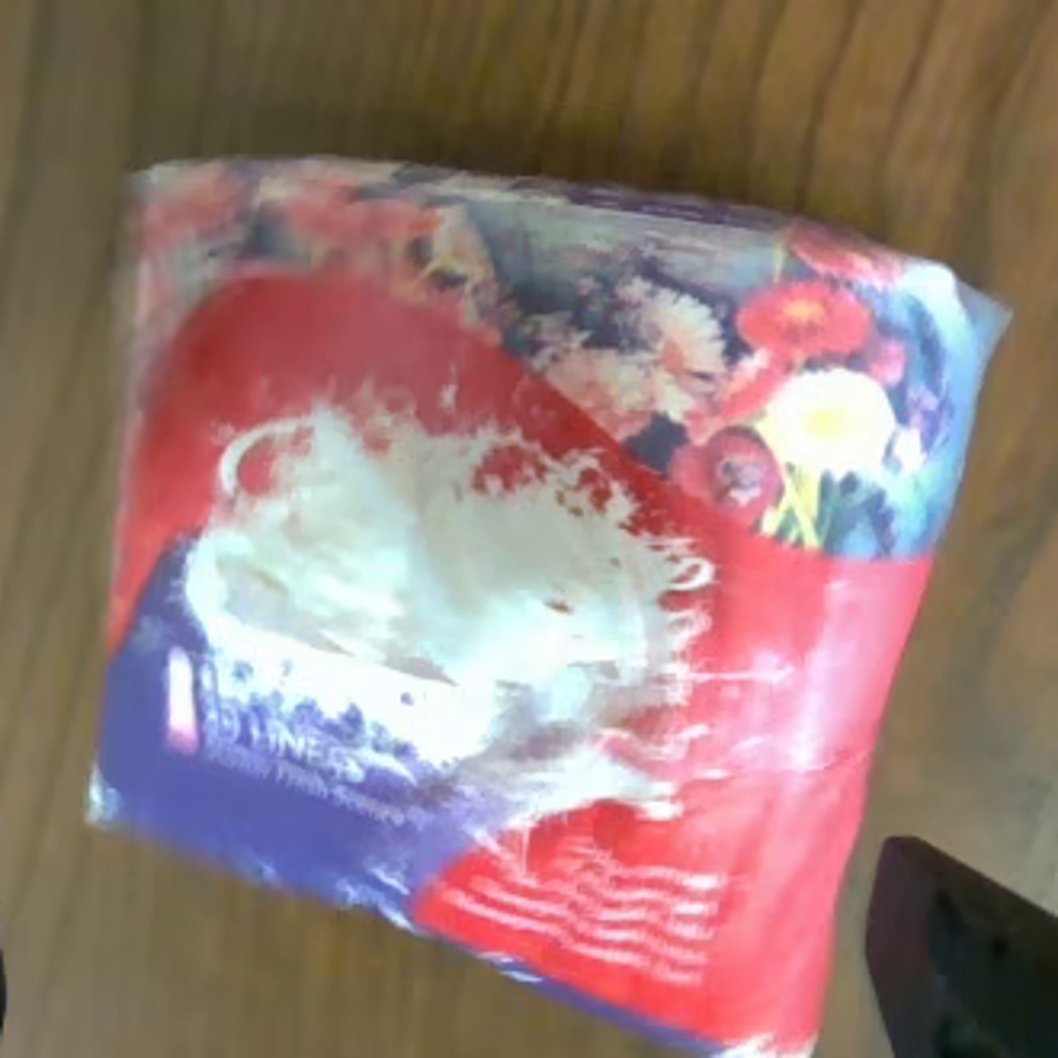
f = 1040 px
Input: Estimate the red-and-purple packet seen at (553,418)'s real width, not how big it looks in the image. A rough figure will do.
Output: About 12cm
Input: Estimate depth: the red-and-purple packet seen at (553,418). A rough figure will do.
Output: About 14cm
